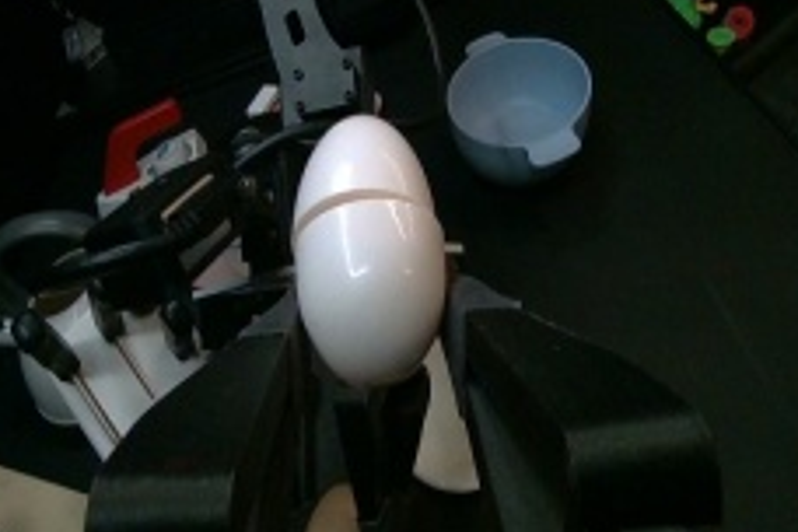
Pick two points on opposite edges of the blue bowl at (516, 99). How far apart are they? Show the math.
Actual size ≈ 13.7 cm
Edge pixels: (501, 183), (531, 36)
Size in pixels = √((531 - 501)² + (183 - 36)²) = 150 px
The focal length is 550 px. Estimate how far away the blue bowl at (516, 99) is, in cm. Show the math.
Depth = focal length · actual size / size in pixels = 550 · 13.7 / 150 = 50.2 cm
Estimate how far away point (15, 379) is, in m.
0.497
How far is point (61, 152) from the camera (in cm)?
70.0
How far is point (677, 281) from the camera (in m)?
0.394
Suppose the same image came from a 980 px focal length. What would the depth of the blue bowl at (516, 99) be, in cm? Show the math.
Depth = focal length · actual size / size in pixels = 980 · 13.7 / 150 = 89.5 cm
